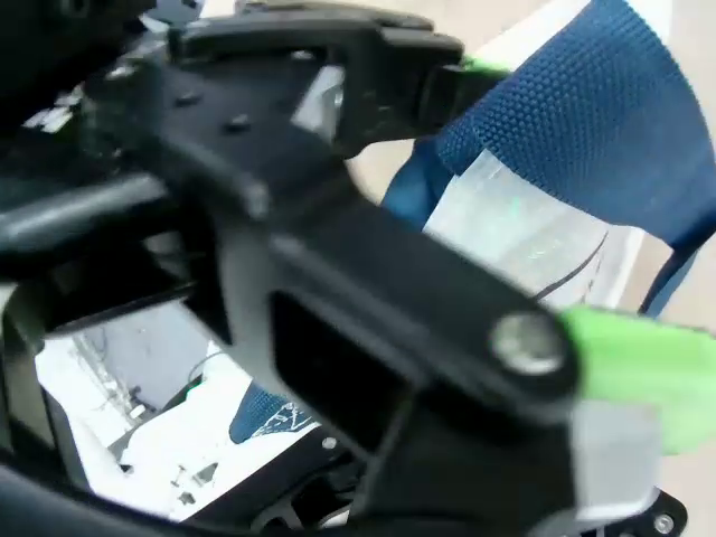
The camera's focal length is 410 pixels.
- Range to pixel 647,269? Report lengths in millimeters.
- 257 millimeters
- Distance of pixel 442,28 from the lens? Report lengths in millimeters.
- 320 millimeters
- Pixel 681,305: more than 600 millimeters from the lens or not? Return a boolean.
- false
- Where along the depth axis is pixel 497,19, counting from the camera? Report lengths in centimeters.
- 29.2 centimeters
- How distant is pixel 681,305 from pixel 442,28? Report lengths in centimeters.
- 31.4 centimeters
